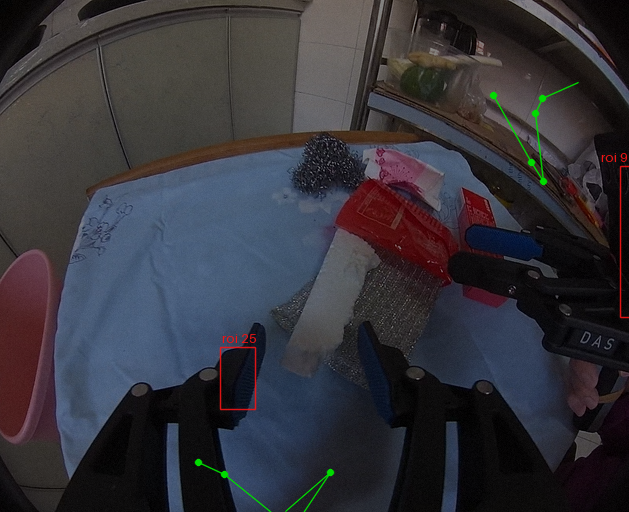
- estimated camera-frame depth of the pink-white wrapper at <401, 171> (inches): 9
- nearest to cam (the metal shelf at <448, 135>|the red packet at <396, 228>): red packet
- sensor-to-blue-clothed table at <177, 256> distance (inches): 7
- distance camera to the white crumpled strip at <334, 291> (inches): 5
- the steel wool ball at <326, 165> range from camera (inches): 8
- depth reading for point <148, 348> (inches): 5
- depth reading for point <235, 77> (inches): 23
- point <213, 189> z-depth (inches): 8
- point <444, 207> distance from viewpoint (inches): 9
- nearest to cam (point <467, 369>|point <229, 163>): point <467, 369>
